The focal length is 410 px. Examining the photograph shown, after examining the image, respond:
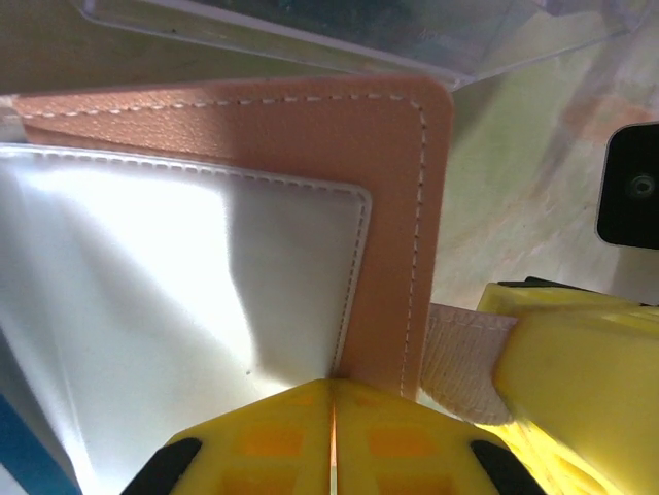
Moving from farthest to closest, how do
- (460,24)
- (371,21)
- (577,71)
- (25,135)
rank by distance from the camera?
(577,71), (460,24), (371,21), (25,135)

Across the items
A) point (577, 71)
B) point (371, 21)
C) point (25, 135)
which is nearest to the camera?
point (25, 135)

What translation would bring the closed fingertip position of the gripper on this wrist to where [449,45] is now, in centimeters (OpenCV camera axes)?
(3.5, -9.0, 2.4)

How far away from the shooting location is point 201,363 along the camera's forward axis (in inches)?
3.39

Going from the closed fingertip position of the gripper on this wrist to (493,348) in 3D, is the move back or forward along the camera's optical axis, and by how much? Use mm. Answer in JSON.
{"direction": "back", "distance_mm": 17}

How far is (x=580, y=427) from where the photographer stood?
69 mm

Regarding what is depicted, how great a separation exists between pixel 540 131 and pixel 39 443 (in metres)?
0.203

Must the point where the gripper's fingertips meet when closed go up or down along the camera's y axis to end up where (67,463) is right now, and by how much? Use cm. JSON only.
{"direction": "down", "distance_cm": 1.8}

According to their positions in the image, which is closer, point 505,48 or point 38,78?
point 38,78

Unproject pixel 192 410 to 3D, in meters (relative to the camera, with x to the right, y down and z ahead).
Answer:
(-0.031, 0.037, 0.091)

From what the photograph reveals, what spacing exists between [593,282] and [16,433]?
407mm

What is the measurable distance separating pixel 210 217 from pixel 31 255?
0.031 metres

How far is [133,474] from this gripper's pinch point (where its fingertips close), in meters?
0.055

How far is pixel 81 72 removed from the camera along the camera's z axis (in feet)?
0.217

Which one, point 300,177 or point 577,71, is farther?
point 577,71

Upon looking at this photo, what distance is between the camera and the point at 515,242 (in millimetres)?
209

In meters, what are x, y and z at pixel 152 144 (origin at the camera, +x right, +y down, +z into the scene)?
(-0.029, -0.017, 0.066)

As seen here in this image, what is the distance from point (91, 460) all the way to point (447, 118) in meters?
0.104

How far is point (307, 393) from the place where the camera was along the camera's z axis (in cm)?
8.1

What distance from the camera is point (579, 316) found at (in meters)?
0.079

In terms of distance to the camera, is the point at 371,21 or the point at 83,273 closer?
the point at 83,273

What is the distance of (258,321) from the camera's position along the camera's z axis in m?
0.082

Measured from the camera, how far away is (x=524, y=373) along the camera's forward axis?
75 millimetres

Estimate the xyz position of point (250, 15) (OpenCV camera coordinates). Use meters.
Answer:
(-0.015, -0.044, 0.076)

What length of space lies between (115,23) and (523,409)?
0.098 m

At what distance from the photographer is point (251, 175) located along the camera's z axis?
2.69 inches
